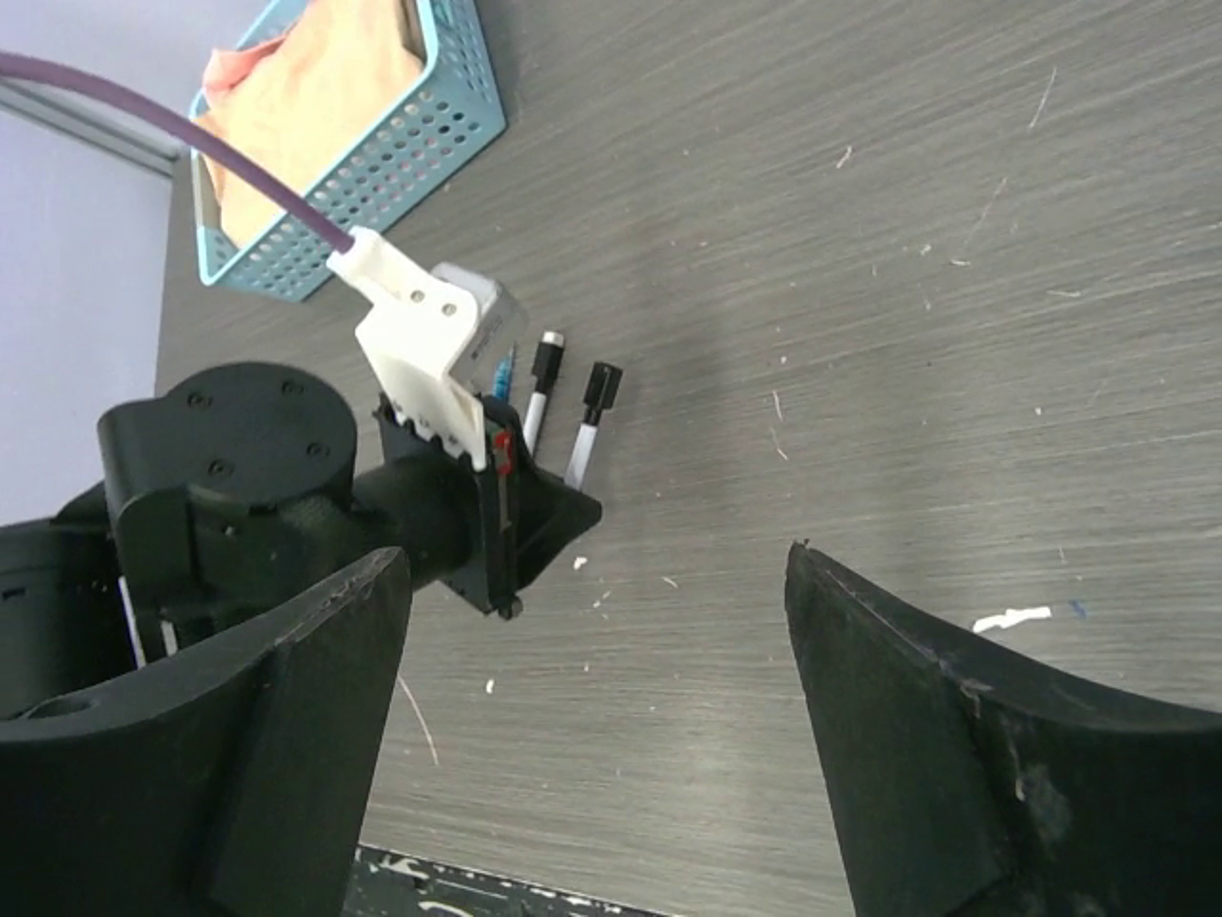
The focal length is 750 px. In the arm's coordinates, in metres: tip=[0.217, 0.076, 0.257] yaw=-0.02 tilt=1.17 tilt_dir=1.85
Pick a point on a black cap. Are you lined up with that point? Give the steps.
Black cap: pixel (604, 377)
Where the gripper would land if it went straight down: (898, 593)
Error right in the image ≈ -0.144 m
Error up in the image ≈ 0.124 m
Image right, in the arm's axes = (cos(yaw), sin(yaw)) = (cos(-0.02), sin(-0.02)) = (1.000, -0.020)
Image up, in the arm's axes = (-sin(yaw), cos(yaw)) = (0.020, 1.000)
Move = error right · image right + error up · image up = -0.144 · (1.000, -0.020) + 0.124 · (0.020, 1.000) = (-0.142, 0.127) m
New position = tip + move = (0.217, 0.076) + (-0.142, 0.127) = (0.075, 0.203) m
Length of the move = √((-0.142)² + 0.127²) = 0.191 m
Lined up (within 0.02 m)? 0.191 ≥ 0.02, so no
